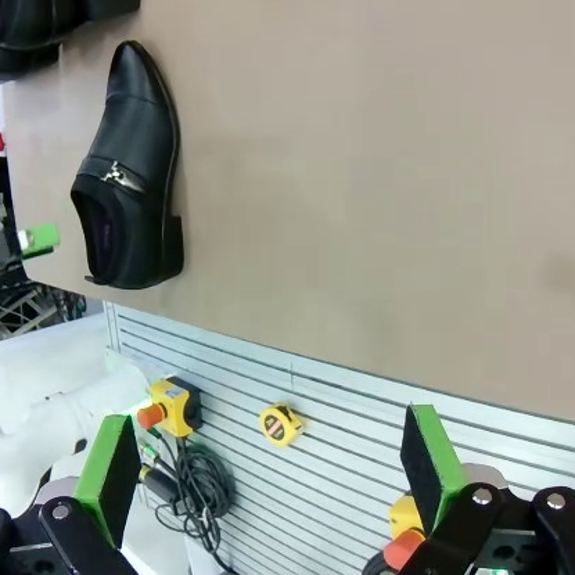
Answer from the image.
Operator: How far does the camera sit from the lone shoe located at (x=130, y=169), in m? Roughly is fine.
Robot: 0.49
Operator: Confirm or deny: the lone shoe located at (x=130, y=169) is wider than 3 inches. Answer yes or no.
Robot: yes
